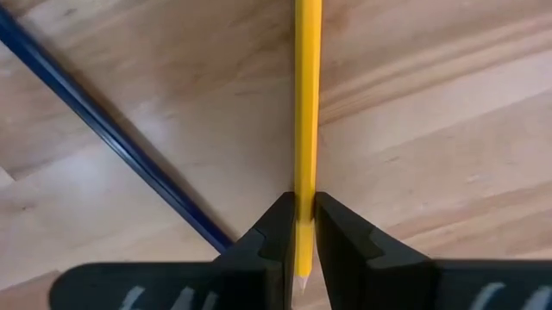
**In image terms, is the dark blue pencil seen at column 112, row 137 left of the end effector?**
yes

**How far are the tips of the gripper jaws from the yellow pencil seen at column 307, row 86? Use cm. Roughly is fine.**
5 centimetres

